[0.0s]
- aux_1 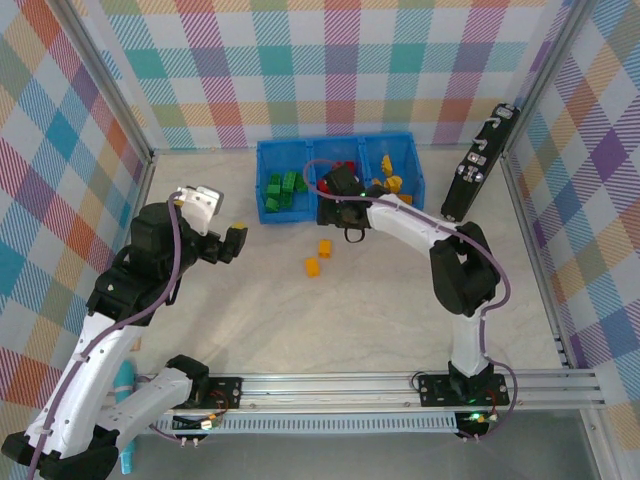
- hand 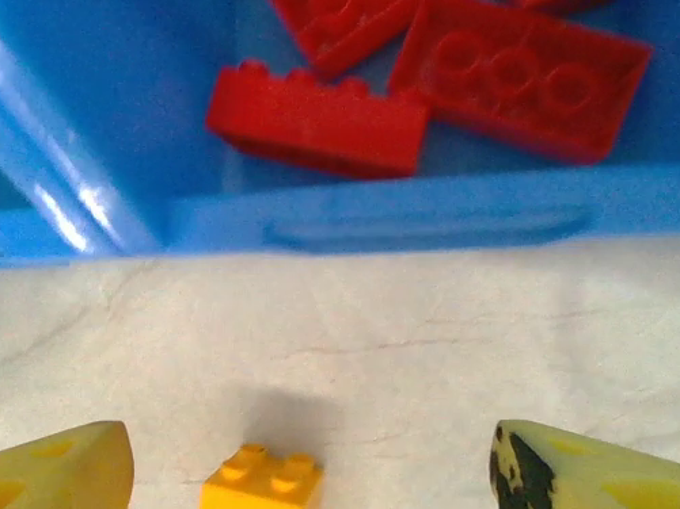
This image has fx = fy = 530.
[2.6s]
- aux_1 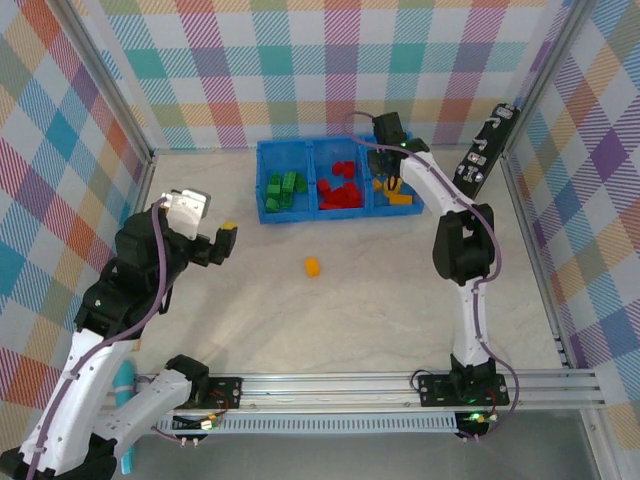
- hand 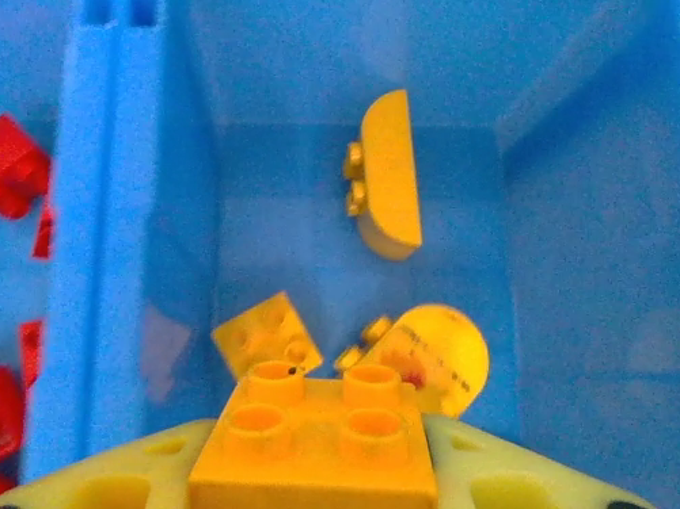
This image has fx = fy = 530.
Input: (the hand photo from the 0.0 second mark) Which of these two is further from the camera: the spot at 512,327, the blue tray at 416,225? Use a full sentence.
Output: Of the spot at 512,327 and the blue tray at 416,225, the more remote from the camera is the spot at 512,327.
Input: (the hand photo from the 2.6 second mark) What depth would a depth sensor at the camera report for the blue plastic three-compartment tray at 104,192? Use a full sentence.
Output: The distance from the camera to the blue plastic three-compartment tray at 104,192 is 11.5 centimetres.
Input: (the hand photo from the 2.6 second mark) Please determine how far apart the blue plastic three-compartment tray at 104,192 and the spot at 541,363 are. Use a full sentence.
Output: The real-world distance between the blue plastic three-compartment tray at 104,192 and the spot at 541,363 is approximately 16.9 centimetres.
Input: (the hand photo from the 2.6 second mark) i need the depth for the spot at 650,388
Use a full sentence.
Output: From the lens, the spot at 650,388 is about 15.2 centimetres away.
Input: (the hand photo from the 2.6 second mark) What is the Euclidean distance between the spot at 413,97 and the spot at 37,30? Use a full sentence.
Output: distance from the spot at 413,97 to the spot at 37,30 is roughly 13.9 centimetres
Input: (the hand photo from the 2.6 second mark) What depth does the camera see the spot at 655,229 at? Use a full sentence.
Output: In camera coordinates, the spot at 655,229 has a depth of 15.2 centimetres.
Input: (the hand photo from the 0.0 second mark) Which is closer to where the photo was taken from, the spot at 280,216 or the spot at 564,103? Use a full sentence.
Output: Of the spot at 564,103 and the spot at 280,216, the one nearer the lens is the spot at 280,216.
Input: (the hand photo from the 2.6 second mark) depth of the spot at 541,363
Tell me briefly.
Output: The scene depth at the spot at 541,363 is 21.0 centimetres.
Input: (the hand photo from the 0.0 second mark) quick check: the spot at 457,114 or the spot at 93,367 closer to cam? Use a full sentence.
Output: Of the two, the spot at 457,114 and the spot at 93,367, the one nearest the camera is the spot at 457,114.
